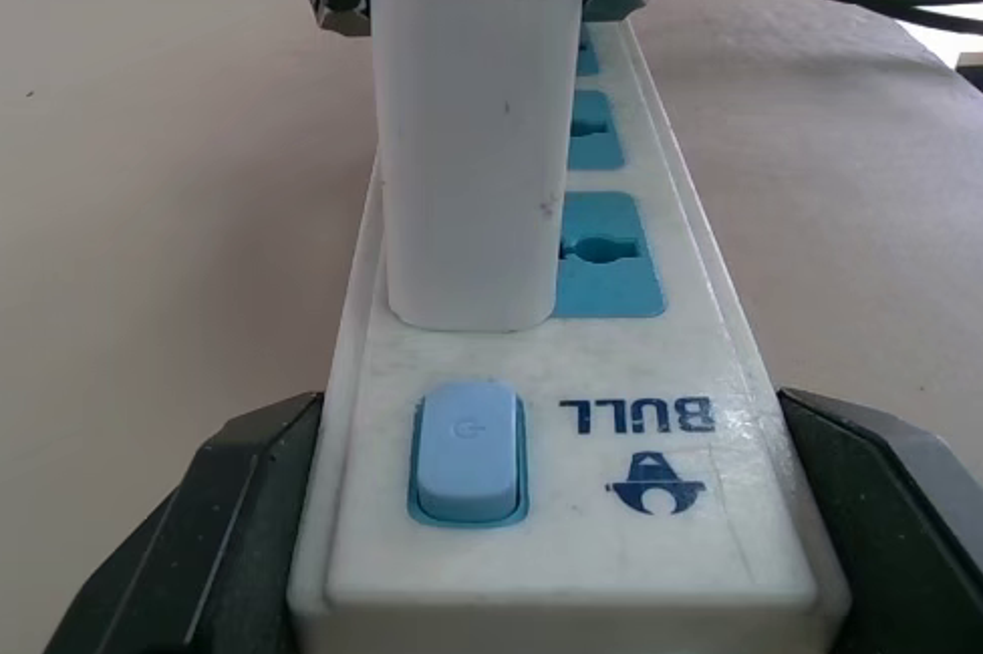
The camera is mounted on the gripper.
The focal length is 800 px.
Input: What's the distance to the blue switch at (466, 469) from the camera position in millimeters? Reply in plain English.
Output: It's roughly 86 millimetres from the lens.
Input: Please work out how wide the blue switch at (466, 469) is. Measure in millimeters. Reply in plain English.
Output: 12 millimetres or so.
